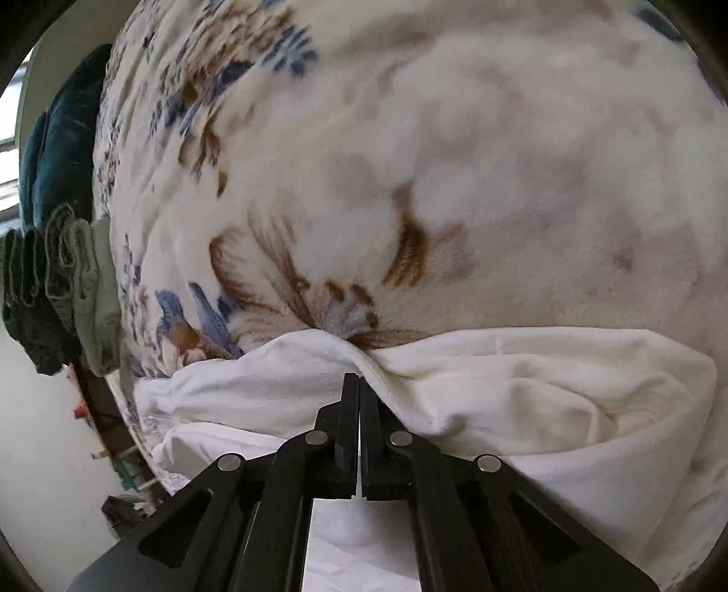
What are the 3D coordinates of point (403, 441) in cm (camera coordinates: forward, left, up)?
(7.1, -1.2, -3.6)

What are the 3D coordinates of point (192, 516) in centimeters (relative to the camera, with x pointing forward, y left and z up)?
(4.7, 4.1, -5.1)

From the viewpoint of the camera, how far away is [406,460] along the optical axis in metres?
0.066

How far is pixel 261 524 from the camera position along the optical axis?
1.73 inches

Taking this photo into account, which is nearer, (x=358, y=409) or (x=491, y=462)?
(x=491, y=462)

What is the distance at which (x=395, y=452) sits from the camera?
0.069m

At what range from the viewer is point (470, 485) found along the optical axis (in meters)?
0.061

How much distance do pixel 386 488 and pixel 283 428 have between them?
0.210 feet

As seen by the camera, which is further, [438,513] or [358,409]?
[358,409]

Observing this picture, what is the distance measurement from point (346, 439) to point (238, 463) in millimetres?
31

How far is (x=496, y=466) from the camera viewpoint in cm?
6.1

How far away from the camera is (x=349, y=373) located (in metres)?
0.096

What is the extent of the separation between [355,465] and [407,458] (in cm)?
1.4

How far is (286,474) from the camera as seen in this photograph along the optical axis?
59 millimetres

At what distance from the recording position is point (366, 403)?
0.087 metres

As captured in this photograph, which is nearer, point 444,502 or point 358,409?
point 444,502
